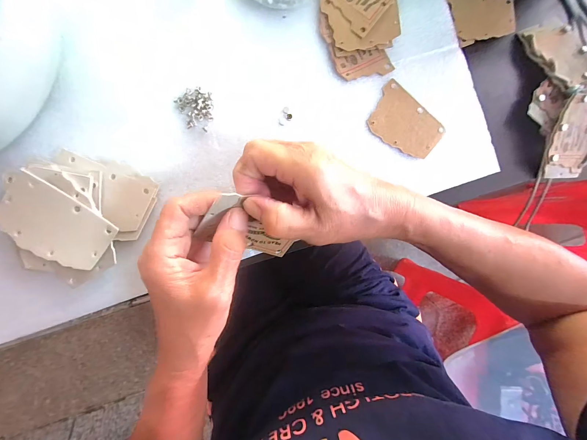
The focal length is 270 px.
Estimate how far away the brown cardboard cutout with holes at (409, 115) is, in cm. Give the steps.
Edge pixels: (382, 88), (439, 141)
Actual size ≈ 8.0 cm
Size in the image = sqrt((439 - 382)^2 + (141 - 88)^2) = 78 px
Depth = focal length * actual size / size in the image = 270 * 8.0 / 78 = 27.7 cm
